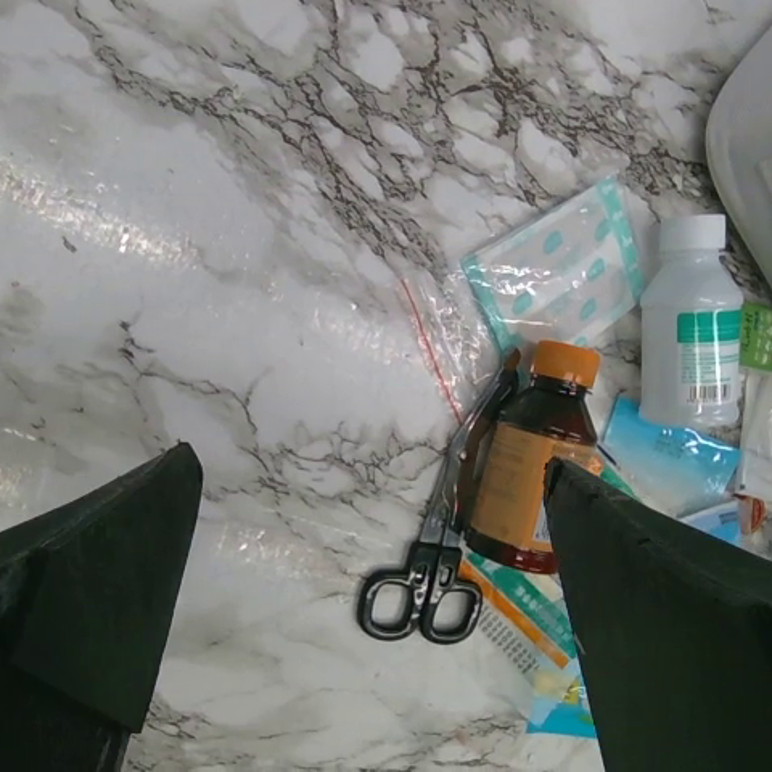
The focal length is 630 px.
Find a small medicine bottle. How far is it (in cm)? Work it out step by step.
Pixel: (546, 425)
Opposite edges: (513, 566), (578, 347)
Size in pixels = sqrt((578 - 513)^2 + (566 - 347)^2) = 228 px
Actual size ≈ 9.7 cm
Distance = focal length * actual size / size in pixels = 630 * 9.7 / 228 = 26.8 cm
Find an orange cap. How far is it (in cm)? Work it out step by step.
Pixel: (557, 361)
Opposite edges: (534, 353), (598, 371)
Size in pixels = sqrt((598 - 534)^2 + (371 - 353)^2) = 66 px
Actual size ≈ 2.9 cm
Distance = focal length * actual size / size in pixels = 630 * 2.9 / 66 = 27.7 cm
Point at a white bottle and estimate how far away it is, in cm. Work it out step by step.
Pixel: (693, 301)
Opposite edges: (691, 217), (691, 425)
Size in pixels = 425 - 217 = 208 px
Actual size ≈ 9.7 cm
Distance = focal length * actual size / size in pixels = 630 * 9.7 / 208 = 29.4 cm
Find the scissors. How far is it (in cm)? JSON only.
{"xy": [428, 578], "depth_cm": 29.1}
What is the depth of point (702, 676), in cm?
7.3
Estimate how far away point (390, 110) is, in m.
0.26
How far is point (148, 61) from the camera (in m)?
0.22
